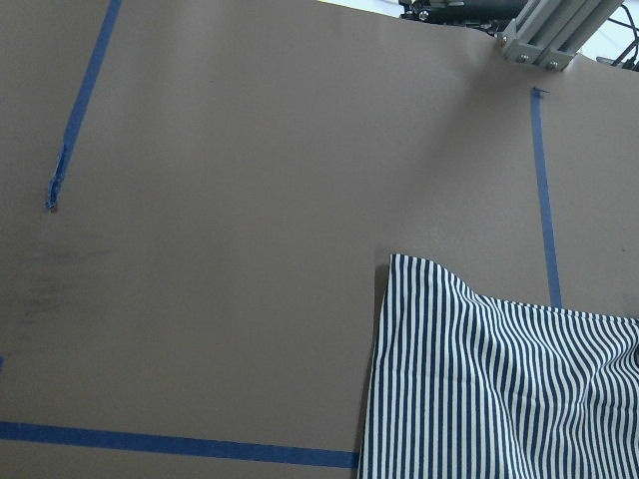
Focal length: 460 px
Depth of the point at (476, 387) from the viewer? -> 13.2in.
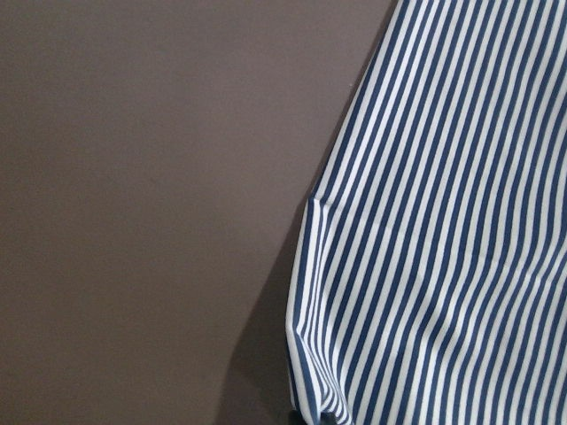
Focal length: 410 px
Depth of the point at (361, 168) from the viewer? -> 8.0in.
